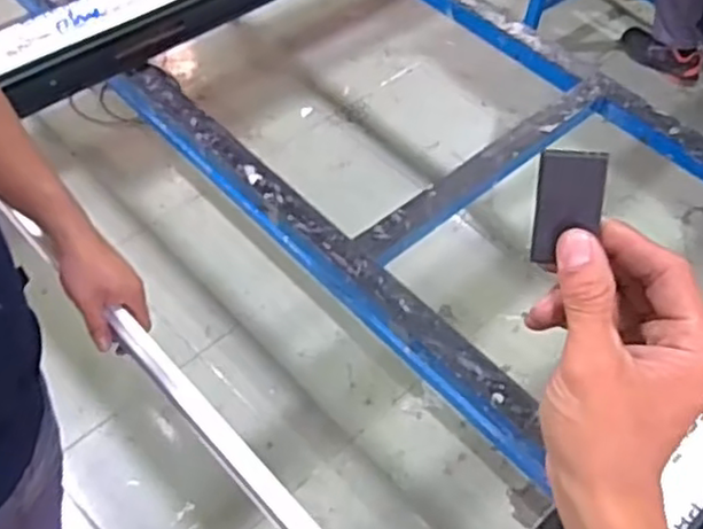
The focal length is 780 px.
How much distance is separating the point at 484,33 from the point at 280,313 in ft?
2.902

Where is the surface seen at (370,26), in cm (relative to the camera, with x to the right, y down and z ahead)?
(6.6, -80.4, 264.1)

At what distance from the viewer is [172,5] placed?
51.28 inches

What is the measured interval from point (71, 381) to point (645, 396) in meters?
1.623

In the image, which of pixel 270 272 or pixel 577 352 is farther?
pixel 270 272

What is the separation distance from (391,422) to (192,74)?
4.654 ft

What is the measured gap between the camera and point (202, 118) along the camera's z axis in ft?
3.909

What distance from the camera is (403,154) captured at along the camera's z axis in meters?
2.462

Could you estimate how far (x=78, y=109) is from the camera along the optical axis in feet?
7.628

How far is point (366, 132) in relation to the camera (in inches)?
96.70

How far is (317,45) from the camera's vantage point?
256.6 cm

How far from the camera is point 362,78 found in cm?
256.3

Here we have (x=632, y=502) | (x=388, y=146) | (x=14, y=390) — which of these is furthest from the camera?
(x=388, y=146)

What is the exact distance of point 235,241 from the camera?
210.4cm

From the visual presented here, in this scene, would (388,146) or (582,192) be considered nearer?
(582,192)

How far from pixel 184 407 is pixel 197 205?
137.5cm

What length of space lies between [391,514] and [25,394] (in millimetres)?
1028

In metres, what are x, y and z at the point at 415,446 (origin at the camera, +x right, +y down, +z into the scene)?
(0.144, 0.409, 1.751)

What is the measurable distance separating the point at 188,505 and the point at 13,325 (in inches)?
41.09

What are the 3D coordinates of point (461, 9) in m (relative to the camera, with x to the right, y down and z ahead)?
(0.203, -0.470, 1.439)

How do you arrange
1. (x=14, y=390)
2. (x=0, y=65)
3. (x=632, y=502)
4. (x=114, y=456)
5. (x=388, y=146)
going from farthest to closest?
(x=388, y=146) > (x=114, y=456) > (x=0, y=65) > (x=14, y=390) > (x=632, y=502)

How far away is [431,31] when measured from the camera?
266.7cm

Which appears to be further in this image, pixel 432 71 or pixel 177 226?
pixel 432 71
